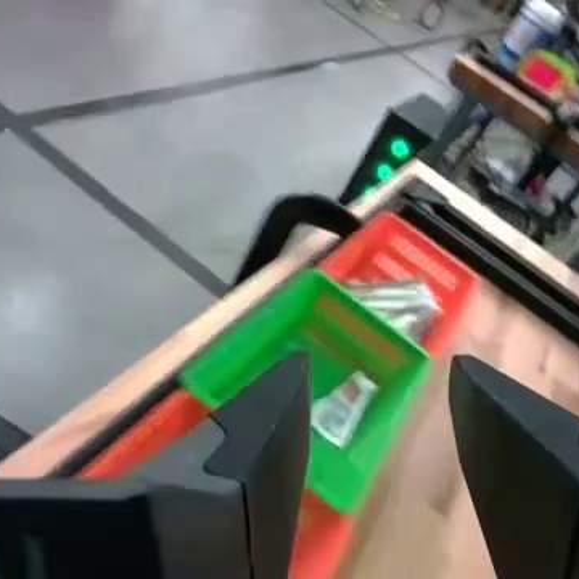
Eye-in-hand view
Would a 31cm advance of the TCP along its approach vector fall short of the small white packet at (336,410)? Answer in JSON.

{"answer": false}

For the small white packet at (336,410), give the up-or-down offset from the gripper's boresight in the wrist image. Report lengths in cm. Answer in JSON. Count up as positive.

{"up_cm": -14.8}

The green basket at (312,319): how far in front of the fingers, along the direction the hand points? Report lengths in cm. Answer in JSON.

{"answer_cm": 27.4}

